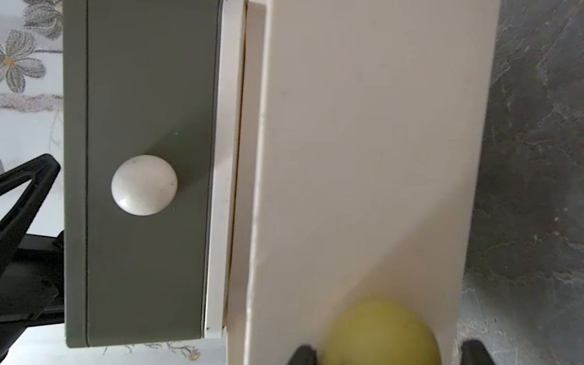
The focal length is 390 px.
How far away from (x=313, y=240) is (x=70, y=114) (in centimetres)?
17.1

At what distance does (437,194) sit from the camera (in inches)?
3.98

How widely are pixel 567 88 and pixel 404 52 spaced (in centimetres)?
9.9

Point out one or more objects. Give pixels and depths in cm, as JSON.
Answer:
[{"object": "grey marbled stone counter", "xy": [528, 230], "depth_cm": 16.5}]

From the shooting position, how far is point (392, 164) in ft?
0.323

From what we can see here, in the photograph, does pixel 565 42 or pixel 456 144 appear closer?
pixel 456 144

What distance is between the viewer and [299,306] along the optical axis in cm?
10.4

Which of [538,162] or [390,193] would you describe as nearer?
[390,193]

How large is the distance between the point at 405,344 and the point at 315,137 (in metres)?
0.049

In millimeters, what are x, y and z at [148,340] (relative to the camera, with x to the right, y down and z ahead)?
(-77, 83, 258)

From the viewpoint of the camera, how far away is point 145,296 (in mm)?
249

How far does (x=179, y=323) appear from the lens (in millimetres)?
256

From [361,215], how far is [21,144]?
80.1cm

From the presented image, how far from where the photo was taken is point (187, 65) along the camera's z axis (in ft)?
0.712

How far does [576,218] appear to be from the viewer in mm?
138

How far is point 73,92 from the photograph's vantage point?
219 mm

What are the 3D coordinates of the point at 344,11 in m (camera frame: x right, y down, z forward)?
(0.013, -0.038, 0.089)
